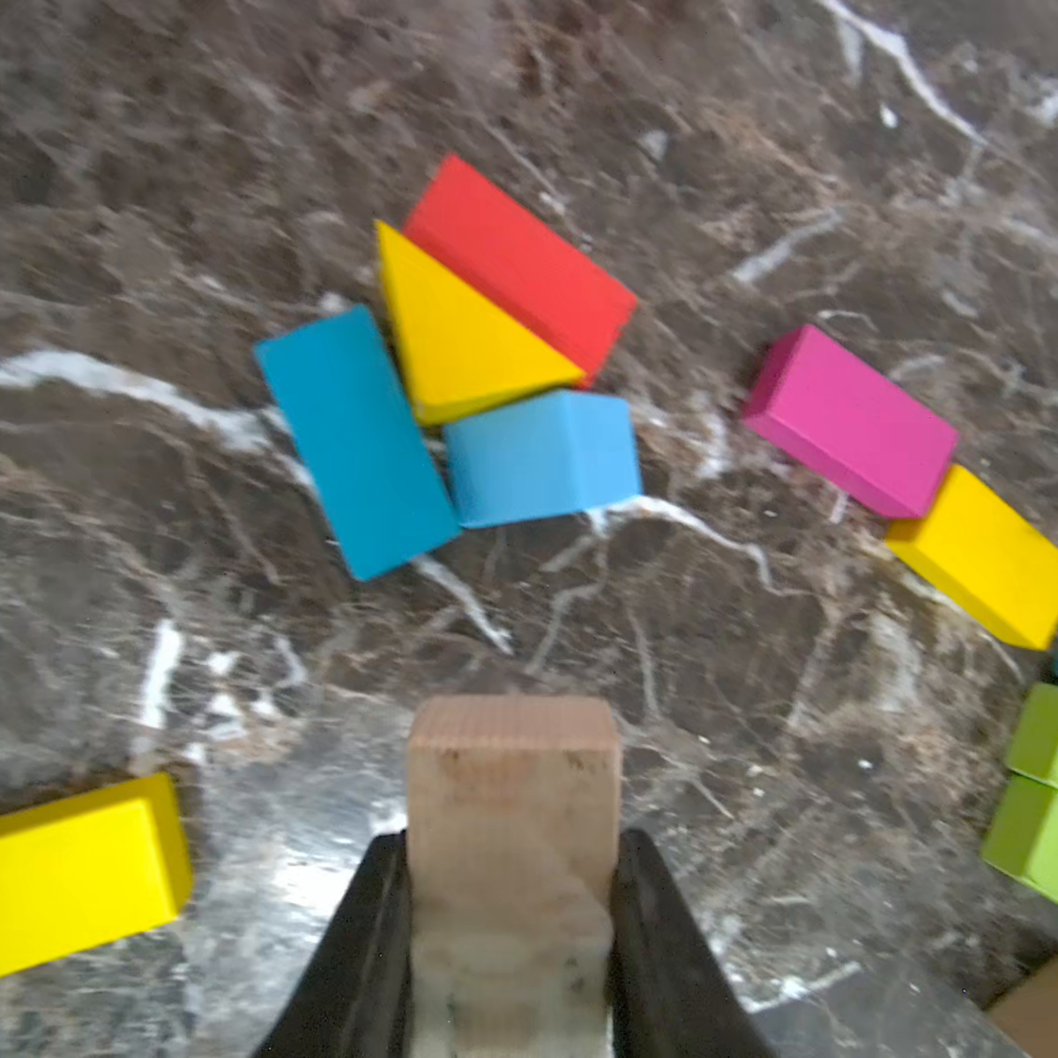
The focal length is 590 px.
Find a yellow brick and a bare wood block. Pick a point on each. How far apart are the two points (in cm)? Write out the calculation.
Yellow brick: at (24, 888), depth ~ 13.5 cm
Bare wood block: at (509, 780), depth ~ 7.9 cm
Difference across the image ~ 12.0 cm
Depth difference = 13.5 - 7.9 = 5.6 cm
Total distance = sqrt(difference across the image**2 + depth difference**2) = sqrt(12.0**2 + 5.6**2) = 13.2 cm
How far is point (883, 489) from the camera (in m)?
0.177
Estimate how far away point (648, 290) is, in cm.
17.7
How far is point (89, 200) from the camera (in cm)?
14.9
